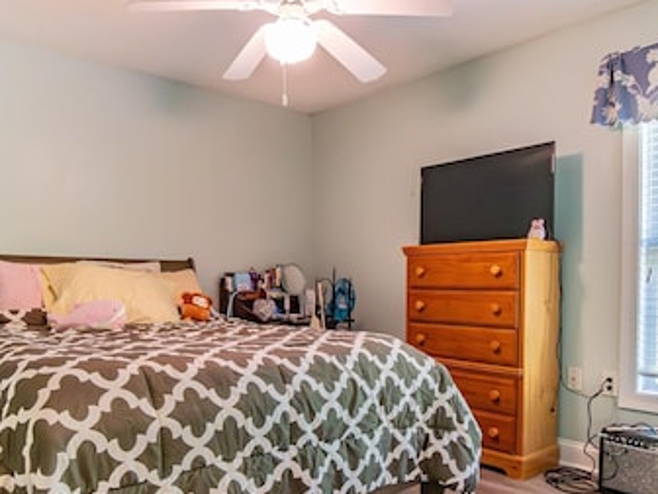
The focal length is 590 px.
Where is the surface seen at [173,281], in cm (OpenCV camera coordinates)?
(-99, 23, 369)

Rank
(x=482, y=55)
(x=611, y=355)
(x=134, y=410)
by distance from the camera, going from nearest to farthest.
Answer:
(x=134, y=410) → (x=611, y=355) → (x=482, y=55)

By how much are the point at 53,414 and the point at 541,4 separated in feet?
9.81

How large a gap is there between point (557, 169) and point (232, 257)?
93.3 inches

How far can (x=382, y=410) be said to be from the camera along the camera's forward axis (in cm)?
220

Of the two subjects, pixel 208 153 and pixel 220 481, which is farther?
pixel 208 153

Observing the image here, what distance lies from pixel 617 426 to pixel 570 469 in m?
0.39

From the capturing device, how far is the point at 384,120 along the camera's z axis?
449cm

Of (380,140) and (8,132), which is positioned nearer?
(8,132)

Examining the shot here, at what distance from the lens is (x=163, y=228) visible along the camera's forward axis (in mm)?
4149

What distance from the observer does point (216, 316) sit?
376 cm

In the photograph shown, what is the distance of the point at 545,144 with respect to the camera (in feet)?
10.9

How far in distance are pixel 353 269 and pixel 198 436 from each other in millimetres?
3120

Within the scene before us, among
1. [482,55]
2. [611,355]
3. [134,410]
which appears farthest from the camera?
[482,55]

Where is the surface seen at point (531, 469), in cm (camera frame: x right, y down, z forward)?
(108, 119, 306)

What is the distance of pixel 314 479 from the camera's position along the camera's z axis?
1.93 m

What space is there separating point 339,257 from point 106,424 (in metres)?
3.42

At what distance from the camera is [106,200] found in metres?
3.88

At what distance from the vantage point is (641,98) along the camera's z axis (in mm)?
3014

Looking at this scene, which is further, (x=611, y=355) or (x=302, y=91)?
(x=302, y=91)

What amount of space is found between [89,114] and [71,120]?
0.12m

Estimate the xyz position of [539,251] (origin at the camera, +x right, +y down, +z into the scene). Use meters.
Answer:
(1.12, 0.04, 3.17)

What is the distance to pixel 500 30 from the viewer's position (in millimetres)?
3474
